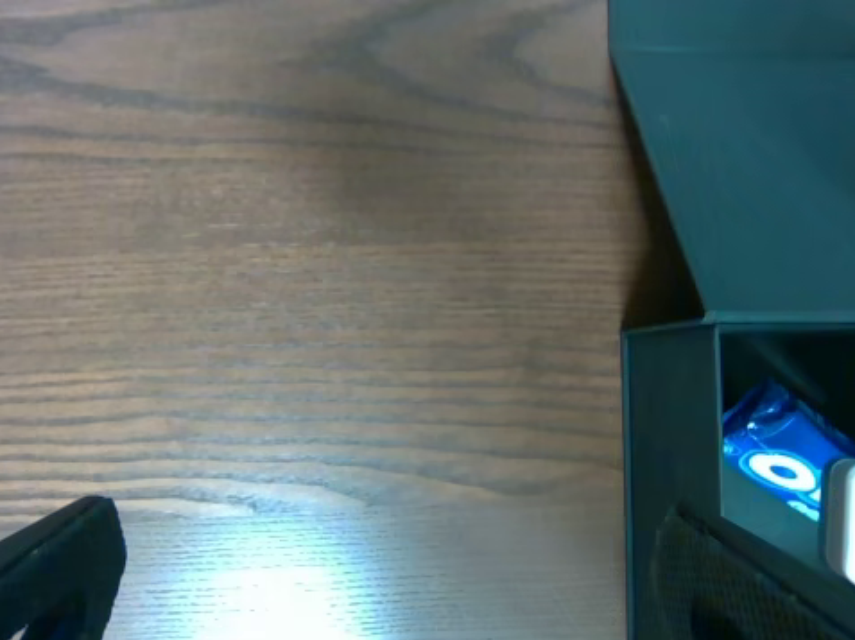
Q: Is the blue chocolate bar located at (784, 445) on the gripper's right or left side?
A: The blue chocolate bar located at (784, 445)? right.
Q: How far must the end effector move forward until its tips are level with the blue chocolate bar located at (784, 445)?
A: Roughly 15.9 cm.
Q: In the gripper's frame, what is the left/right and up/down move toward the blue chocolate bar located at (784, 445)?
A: Go 19.8 cm to the right and 10.7 cm down.
